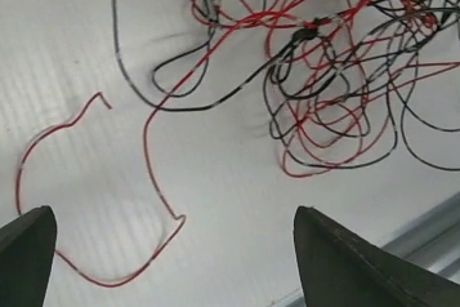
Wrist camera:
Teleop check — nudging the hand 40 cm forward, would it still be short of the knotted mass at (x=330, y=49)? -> no
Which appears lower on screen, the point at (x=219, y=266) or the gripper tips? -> the point at (x=219, y=266)
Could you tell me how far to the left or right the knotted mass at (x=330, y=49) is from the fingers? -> right by 9.8 cm
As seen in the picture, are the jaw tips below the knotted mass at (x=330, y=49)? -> yes
